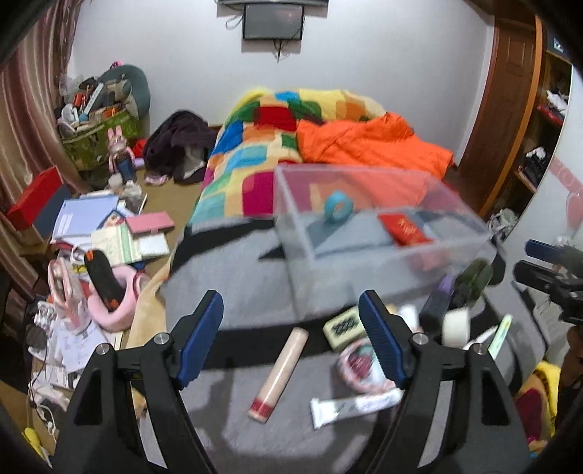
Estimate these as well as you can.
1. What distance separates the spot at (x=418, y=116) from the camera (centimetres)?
160.3 cm.
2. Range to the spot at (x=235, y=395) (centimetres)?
13.7 cm.
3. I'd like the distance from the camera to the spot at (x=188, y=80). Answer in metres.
1.219 m.
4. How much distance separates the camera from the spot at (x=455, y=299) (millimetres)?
187 mm.
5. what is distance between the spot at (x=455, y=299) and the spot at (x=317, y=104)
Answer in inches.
33.5 in.
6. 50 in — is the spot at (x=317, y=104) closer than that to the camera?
Yep.
